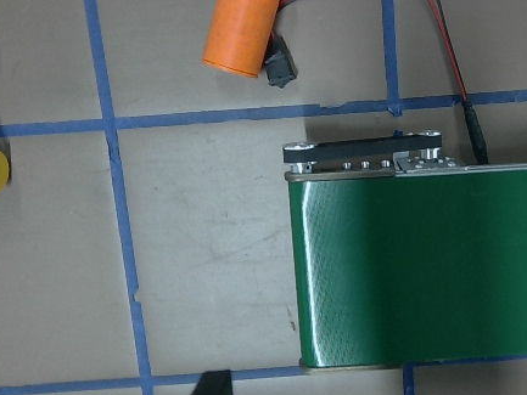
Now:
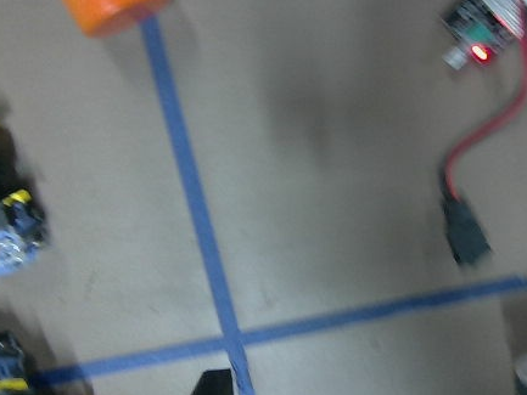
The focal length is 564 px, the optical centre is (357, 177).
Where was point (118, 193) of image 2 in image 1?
[41, 6]
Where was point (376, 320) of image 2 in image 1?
[213, 124]
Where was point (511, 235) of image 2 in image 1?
[316, 74]
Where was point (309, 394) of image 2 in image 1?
[161, 174]
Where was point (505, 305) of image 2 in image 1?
[307, 123]
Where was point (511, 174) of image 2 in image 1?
[318, 29]
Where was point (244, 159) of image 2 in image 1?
out of view
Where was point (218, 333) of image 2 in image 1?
[100, 118]
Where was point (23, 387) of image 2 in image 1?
out of view
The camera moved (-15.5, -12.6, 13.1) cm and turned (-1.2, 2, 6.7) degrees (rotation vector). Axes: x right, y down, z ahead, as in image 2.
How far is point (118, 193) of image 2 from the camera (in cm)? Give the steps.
Match in image 1: (41, 6)
Lens distortion: small
Corrected for the turn = (41, 6) rotated by (1.2, -2, -6.7) degrees = (-7, 30)
Shift in y = 30 − 193 = -163 px
Pixels from centre = 30 − 177 = -147 px
Depth = (focal length × move down − pixels from centre × move ahead) / shift = (564 × (-12.6) − (-147) × 13.1) / (-163) = (-7106.4 − (-1925.7)) / (-163) = -5180.7 / (-163) = 31.8 cm
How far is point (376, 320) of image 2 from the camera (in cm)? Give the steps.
Match in image 1: (213, 124)
Lens distortion: small
Corrected for the turn = (213, 124) rotated by (1.2, -2, -6.7) degrees = (186, 130)
Shift in x = 186 − 376 = -190 px
Pixels from centre = 186 − 357 = -171 px
Depth = (focal length × move right − pixels from centre × move ahead) / shift = (564 × (-15.5) − (-171) × 13.1) / (-190) = (-8742 − (-2240.1)) / (-190) = -6501.9 / (-190) = 34.2 cm
